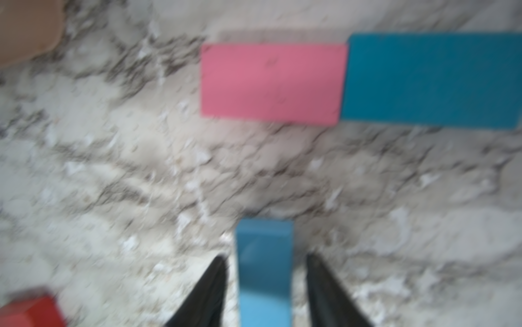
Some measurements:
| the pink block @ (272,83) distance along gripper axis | 1.9cm |
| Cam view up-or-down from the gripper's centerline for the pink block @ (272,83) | up |
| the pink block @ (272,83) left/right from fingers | 0.4cm to the right |
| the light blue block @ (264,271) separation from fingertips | 0.4cm |
